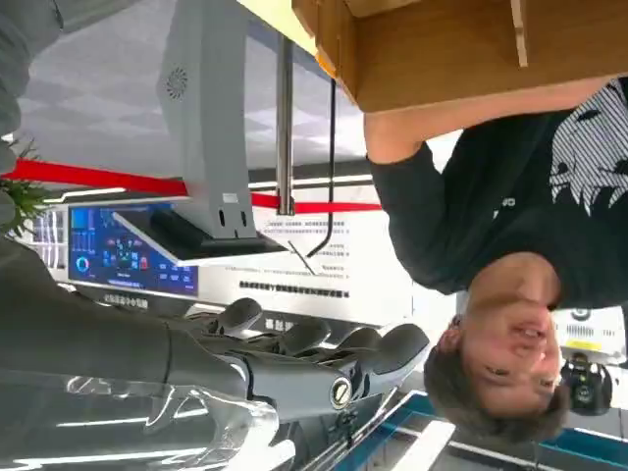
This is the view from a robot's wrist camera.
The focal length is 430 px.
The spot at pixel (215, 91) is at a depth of 123.5 centimeters.
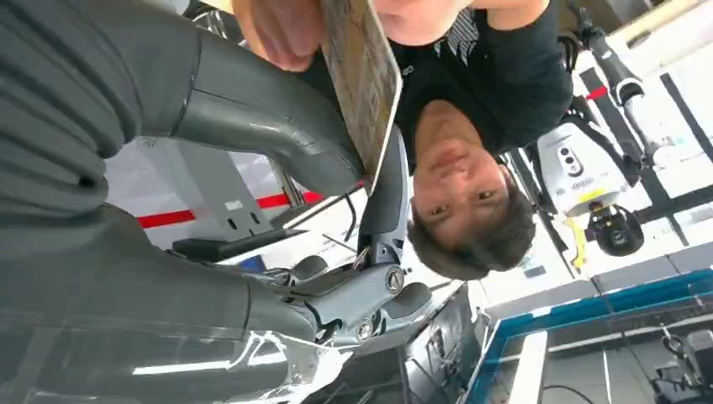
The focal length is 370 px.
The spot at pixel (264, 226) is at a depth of 125.5 centimeters.
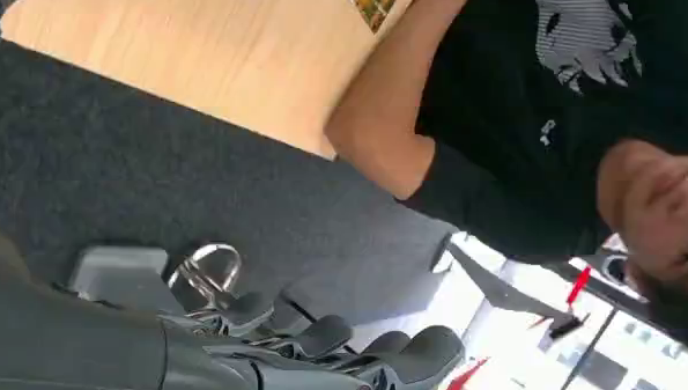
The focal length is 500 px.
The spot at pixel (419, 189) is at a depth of 61.8 centimeters.
